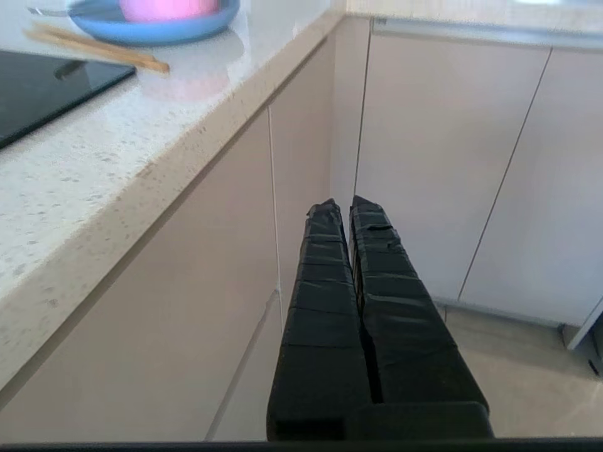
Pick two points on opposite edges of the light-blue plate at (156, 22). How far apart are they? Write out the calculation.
Actual size ≈ 15.5 cm
Edges: (75, 22), (229, 22)
Size in pixels = 229 − 75 = 154 px
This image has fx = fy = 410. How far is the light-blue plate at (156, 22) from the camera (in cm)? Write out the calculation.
Distance = focal length × actual size ÷ size in pixels = 410 × 15.5 ÷ 154 = 41.3 cm
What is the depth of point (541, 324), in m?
1.115
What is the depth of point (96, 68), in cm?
35.2
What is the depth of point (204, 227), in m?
0.374
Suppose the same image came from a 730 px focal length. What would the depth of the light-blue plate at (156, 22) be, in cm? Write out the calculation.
Distance = focal length × actual size ÷ size in pixels = 730 × 15.5 ÷ 154 = 73.5 cm
